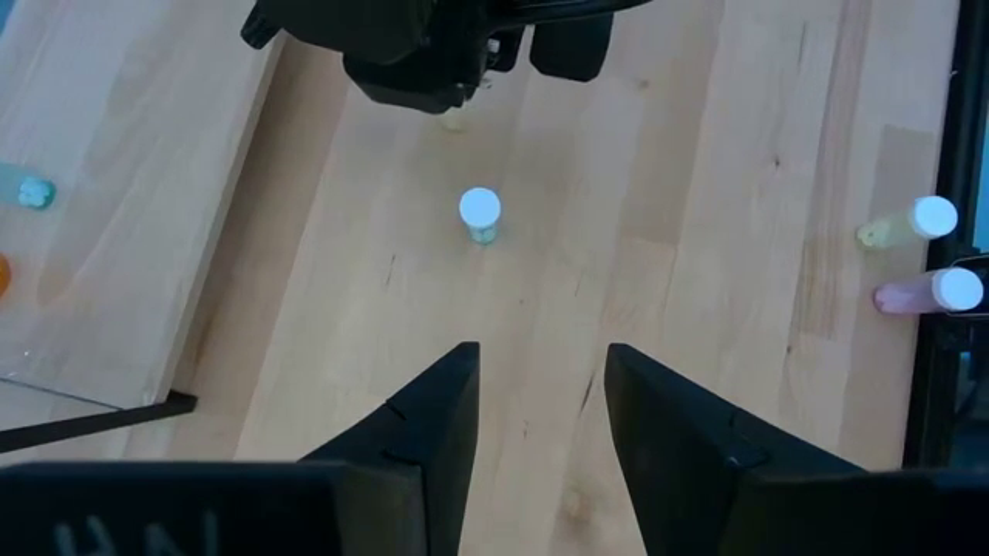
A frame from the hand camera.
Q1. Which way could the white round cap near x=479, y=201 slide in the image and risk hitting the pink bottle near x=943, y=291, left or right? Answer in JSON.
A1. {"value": "right"}

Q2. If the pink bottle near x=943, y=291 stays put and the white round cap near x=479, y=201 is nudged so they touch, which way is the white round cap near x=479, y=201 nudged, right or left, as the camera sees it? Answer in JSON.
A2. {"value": "right"}

